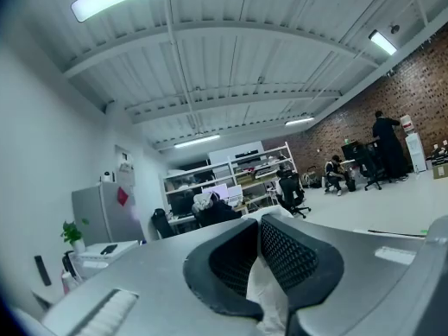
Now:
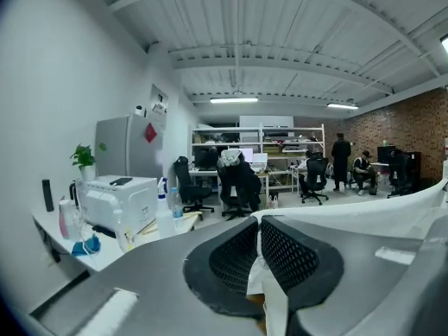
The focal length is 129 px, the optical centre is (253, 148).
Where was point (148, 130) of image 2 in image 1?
[119, 195]
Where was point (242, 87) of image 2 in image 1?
[202, 127]
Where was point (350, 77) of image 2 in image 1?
[297, 95]
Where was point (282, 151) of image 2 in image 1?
[255, 177]
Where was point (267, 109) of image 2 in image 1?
[232, 141]
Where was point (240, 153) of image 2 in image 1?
[211, 194]
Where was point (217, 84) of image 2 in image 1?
[178, 128]
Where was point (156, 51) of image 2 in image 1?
[114, 110]
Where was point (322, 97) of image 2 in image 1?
[279, 117]
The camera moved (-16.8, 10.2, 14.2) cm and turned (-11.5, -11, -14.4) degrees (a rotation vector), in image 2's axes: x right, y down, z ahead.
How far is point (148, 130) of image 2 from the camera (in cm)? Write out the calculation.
Same point in image 1: (119, 195)
Lens distortion: too large to triangulate
Estimated depth: about 105.2 cm
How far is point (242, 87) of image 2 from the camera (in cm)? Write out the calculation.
Same point in image 1: (202, 127)
Lens distortion: small
Corrected for the turn = (202, 127) rotated by (11.5, 11, 14.4) degrees = (237, 92)
Shift in x = 237 - 242 = -5 px, too small to triangulate
Estimated depth: about 325.2 cm
